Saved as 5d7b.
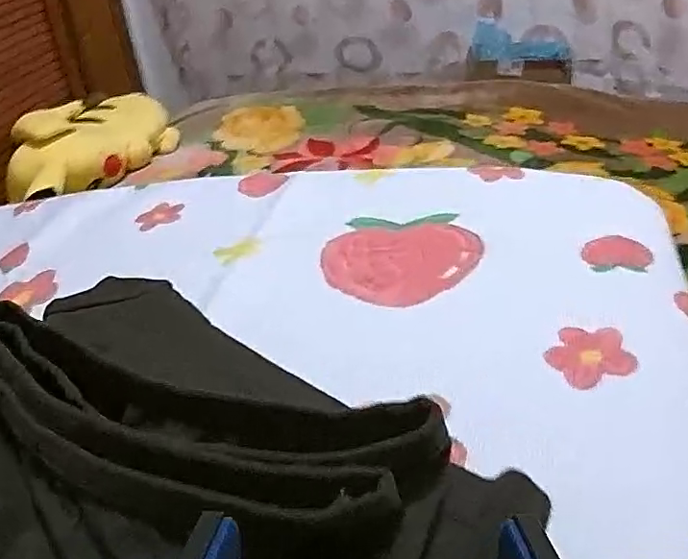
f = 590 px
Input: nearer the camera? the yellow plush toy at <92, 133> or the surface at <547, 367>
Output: The surface at <547, 367>.
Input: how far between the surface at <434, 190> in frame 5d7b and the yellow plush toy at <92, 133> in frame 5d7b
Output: 962 millimeters.
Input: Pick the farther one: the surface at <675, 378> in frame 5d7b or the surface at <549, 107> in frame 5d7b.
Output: The surface at <549, 107> in frame 5d7b.
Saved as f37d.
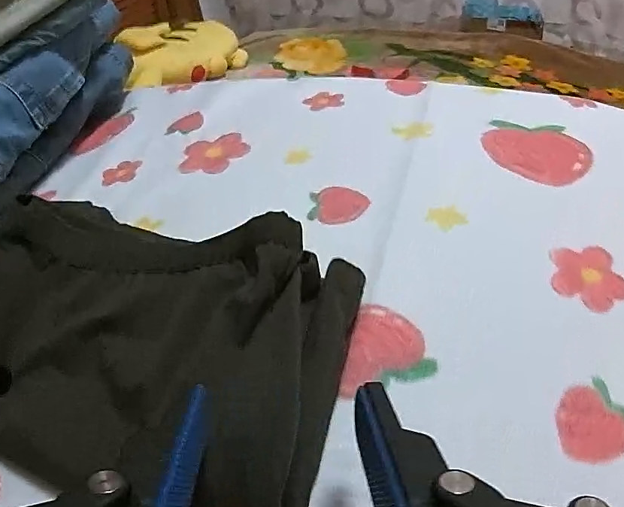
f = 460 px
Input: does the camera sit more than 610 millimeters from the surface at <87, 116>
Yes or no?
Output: No.
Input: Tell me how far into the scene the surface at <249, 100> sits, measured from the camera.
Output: 388 millimeters.
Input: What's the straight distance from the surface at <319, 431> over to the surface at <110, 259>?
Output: 126 millimeters.
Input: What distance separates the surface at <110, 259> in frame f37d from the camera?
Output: 205 millimeters.
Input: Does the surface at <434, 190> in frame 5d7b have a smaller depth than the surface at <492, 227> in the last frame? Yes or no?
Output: No.
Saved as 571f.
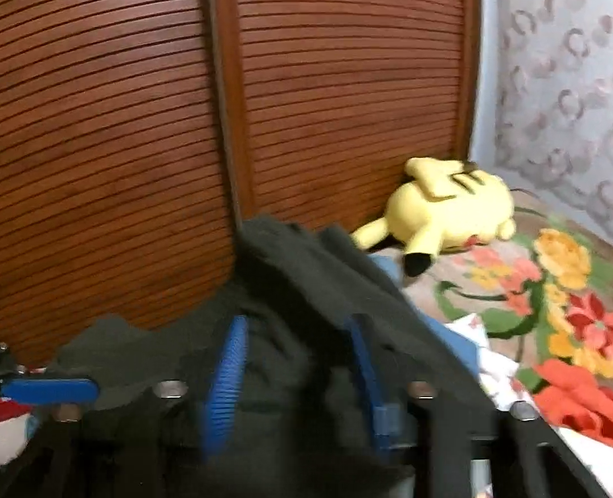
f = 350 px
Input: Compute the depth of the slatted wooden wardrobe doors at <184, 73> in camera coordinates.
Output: 519 millimeters.
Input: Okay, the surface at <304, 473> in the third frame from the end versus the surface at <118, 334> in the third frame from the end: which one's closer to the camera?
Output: The surface at <304, 473> in the third frame from the end.
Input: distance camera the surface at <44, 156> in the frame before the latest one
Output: 343 millimeters.
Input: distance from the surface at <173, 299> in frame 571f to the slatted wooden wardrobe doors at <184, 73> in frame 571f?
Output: 477 millimeters.
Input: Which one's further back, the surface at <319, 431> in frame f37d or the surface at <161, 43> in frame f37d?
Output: The surface at <161, 43> in frame f37d.
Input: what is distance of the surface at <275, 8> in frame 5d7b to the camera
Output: 1979 millimeters.
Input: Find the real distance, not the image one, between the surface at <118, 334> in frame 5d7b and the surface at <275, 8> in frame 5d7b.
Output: 2020 millimeters.
